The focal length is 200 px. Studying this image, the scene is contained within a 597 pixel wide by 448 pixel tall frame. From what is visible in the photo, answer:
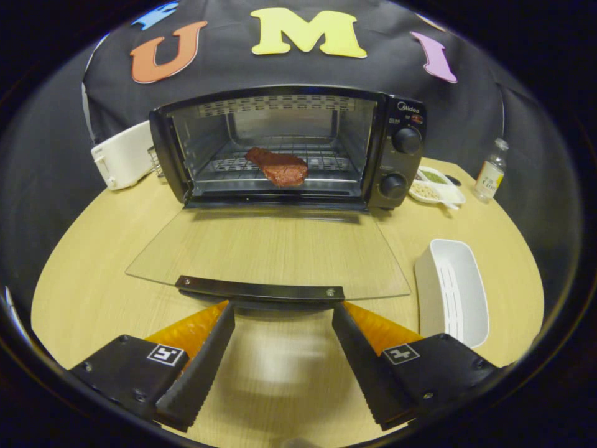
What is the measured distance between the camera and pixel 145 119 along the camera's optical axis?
451 mm

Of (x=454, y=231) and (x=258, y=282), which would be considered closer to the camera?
(x=258, y=282)

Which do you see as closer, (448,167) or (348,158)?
(348,158)

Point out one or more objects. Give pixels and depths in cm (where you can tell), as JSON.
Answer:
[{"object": "flopped-open glass door", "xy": [267, 248]}, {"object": "toaster oven", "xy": [289, 146], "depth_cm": 40.9}]

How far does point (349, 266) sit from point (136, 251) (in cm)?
30.5

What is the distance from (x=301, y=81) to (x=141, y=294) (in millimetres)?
680

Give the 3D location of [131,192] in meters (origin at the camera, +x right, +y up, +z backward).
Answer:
(-0.410, 0.093, -0.360)

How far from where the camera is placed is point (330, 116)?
0.377 metres

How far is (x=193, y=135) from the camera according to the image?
0.245 m

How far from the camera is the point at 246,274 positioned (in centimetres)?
21.1

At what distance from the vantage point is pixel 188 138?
0.234 metres

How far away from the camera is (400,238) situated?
0.263 meters

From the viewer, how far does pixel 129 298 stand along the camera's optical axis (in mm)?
165

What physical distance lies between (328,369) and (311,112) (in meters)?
0.494

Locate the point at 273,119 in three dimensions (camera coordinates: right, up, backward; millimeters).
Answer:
(-51, 271, -393)

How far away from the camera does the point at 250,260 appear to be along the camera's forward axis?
22.8 centimetres

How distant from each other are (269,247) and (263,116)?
0.346 m

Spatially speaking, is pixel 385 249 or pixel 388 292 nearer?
pixel 388 292
